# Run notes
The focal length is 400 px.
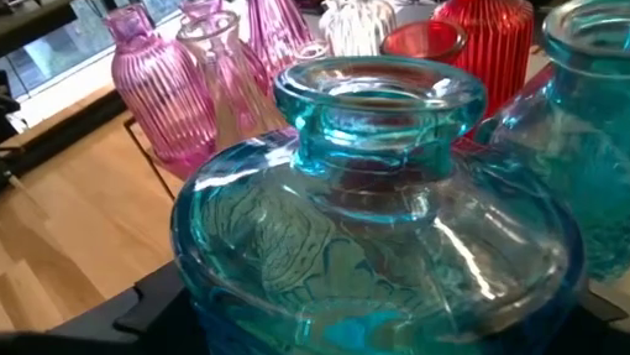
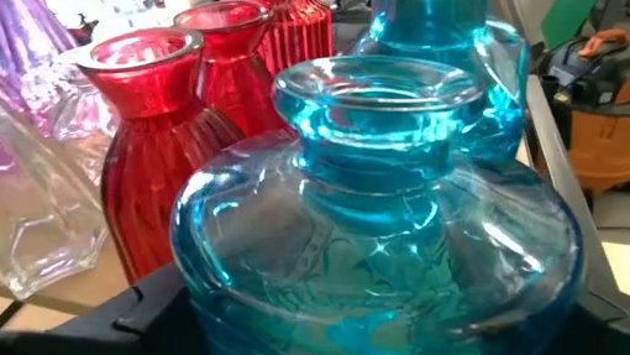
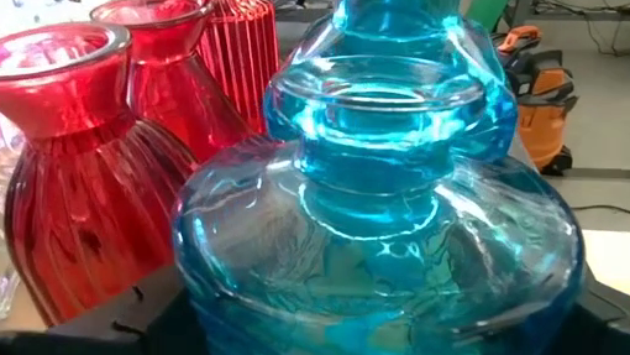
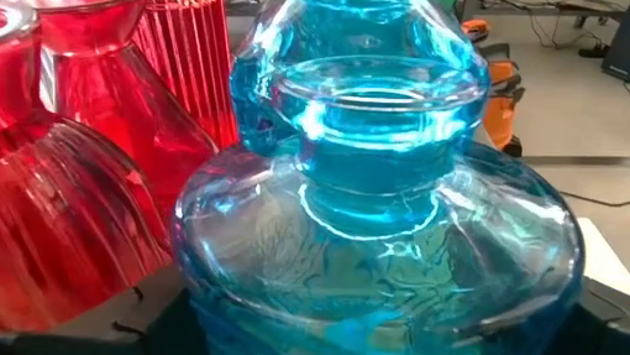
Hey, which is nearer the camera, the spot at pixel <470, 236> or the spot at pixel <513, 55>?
That's the spot at pixel <470, 236>.
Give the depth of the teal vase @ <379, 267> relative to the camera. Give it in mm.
Somewhere near 64 mm.
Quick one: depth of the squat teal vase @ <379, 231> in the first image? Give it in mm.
The camera is 67 mm from the squat teal vase @ <379, 231> in the first image.
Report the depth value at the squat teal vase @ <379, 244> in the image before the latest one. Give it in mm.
66 mm from the camera.
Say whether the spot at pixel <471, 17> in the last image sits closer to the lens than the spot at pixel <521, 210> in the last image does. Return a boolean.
false
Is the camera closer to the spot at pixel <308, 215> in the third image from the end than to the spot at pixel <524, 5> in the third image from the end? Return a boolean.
true
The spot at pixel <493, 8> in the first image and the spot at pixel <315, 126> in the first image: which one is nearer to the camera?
The spot at pixel <315, 126> in the first image is the nearer one.
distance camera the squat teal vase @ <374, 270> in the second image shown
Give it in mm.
It's roughly 62 mm from the lens.
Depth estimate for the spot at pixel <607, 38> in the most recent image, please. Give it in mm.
About 3024 mm.
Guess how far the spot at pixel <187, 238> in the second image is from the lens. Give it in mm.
About 72 mm.
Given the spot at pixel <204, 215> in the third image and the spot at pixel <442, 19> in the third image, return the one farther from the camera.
The farther one is the spot at pixel <442, 19> in the third image.
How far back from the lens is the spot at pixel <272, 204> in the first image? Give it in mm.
It's about 73 mm away.
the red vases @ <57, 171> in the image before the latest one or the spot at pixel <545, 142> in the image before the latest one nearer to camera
The red vases @ <57, 171> in the image before the latest one.
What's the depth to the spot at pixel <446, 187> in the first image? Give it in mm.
About 73 mm.
